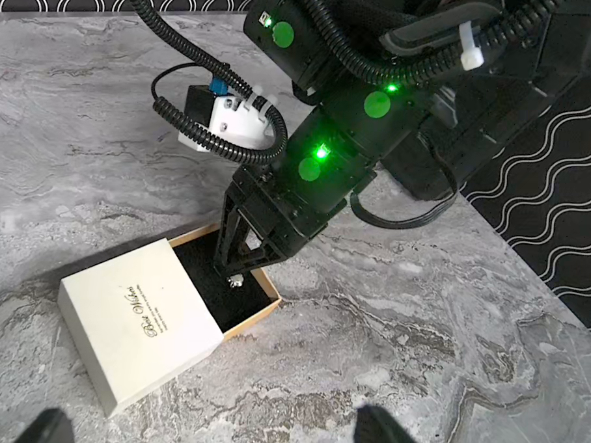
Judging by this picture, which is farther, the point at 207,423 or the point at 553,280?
the point at 553,280

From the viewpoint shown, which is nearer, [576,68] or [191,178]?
[576,68]

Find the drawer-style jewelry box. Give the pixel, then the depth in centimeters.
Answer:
[135, 319], 30.8 centimeters

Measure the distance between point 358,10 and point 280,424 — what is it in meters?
0.288

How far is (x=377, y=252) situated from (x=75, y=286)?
34.9 cm

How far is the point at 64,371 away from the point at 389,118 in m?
0.274

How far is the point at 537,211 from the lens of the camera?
0.702 meters

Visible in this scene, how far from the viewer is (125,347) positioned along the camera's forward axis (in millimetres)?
293

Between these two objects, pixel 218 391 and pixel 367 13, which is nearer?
pixel 367 13

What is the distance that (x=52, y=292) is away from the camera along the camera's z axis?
0.319 m

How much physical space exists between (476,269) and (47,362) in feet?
1.688

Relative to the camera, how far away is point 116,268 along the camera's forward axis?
0.320 metres

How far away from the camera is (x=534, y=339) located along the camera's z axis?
0.589 m

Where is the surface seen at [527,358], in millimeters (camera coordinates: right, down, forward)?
(251, 141, 560)

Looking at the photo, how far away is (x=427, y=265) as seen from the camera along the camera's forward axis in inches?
22.59

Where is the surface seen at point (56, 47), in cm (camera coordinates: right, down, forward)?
(-28.5, -19.4, 46.5)

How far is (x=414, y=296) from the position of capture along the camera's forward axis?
52.9 centimetres

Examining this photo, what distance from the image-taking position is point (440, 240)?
616 millimetres
